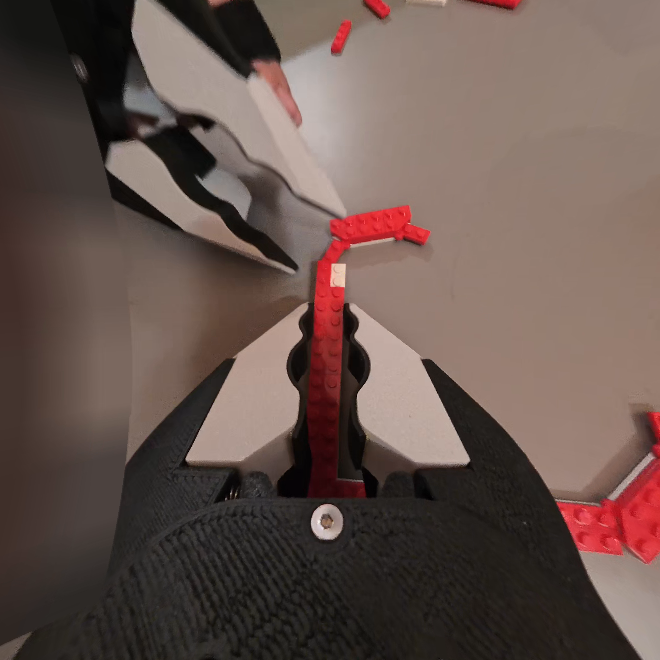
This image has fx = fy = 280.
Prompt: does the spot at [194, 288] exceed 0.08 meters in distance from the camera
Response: Yep

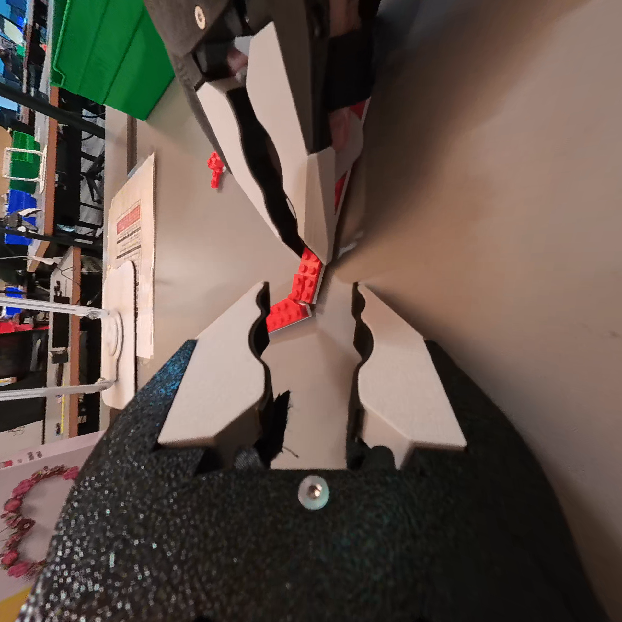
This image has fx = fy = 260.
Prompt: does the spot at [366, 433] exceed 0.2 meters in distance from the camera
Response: Nope

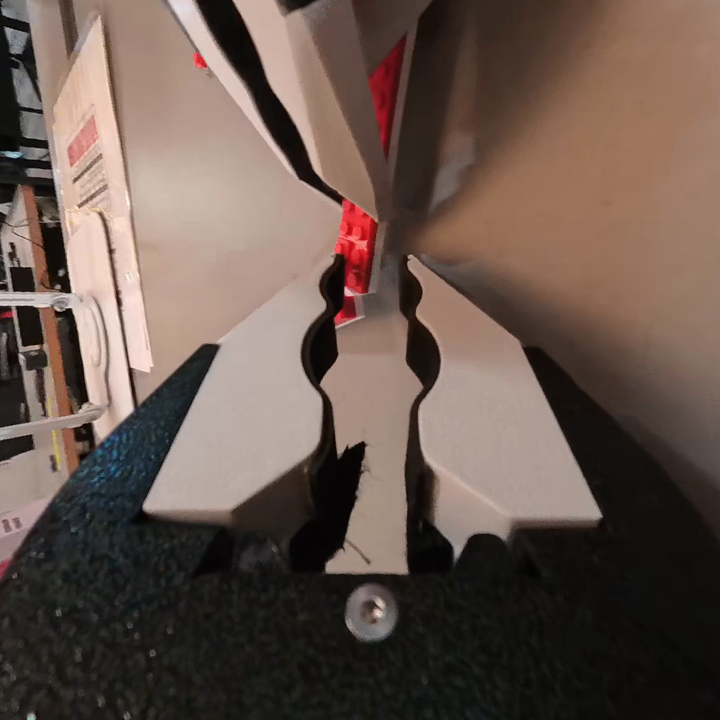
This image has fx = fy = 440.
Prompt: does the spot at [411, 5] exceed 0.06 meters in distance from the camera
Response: Yep

